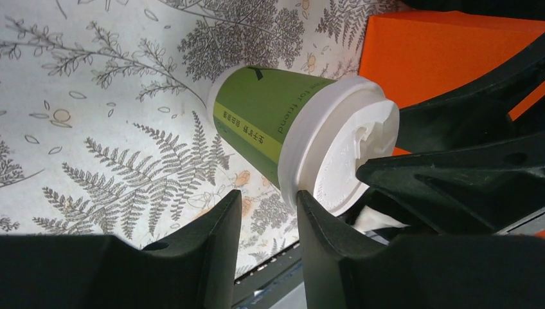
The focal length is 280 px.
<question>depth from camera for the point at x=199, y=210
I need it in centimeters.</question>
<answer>About 26.0 cm from the camera.</answer>
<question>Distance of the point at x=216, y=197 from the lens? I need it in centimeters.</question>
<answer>Estimated at 26.7 cm.</answer>
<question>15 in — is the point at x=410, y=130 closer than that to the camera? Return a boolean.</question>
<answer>True</answer>
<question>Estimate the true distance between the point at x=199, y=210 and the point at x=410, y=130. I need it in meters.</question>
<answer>Close to 0.193 m.</answer>
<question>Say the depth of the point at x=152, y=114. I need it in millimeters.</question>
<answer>Its depth is about 189 mm.</answer>
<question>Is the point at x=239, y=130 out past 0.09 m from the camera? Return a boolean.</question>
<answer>True</answer>
